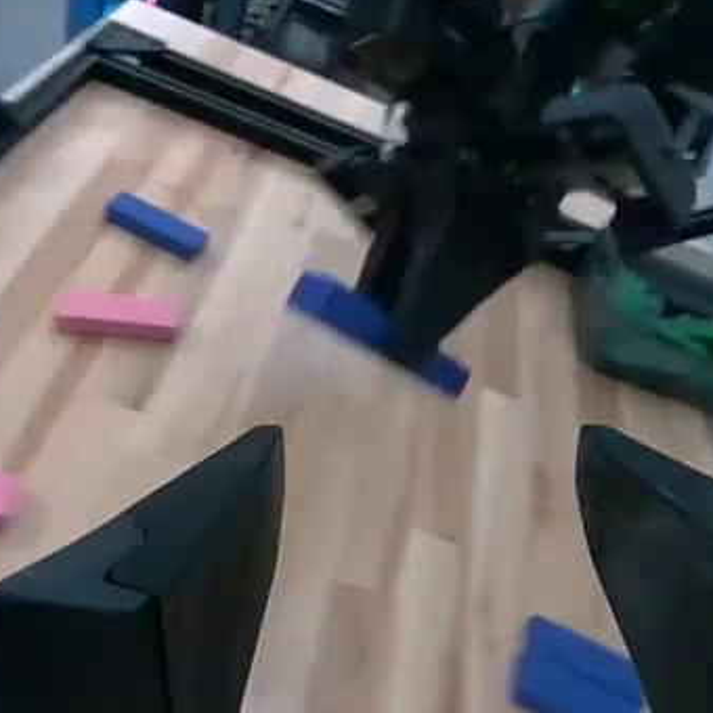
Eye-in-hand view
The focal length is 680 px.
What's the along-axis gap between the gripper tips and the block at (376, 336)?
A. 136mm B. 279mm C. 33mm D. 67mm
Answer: A
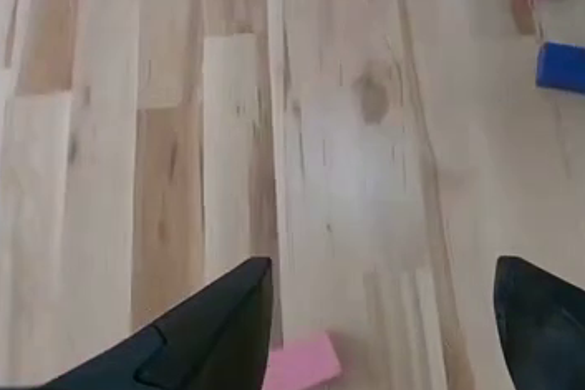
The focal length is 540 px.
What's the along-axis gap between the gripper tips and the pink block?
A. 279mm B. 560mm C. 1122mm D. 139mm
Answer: D
